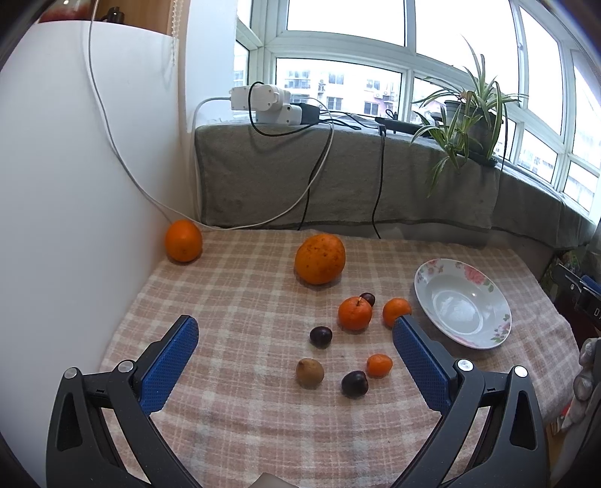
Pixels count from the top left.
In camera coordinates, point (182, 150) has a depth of 14.7 in.
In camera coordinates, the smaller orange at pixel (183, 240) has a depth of 13.0 in.
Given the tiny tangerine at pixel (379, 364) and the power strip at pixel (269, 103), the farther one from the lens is the power strip.
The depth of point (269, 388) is 7.8 in.
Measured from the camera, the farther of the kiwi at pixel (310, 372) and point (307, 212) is point (307, 212).
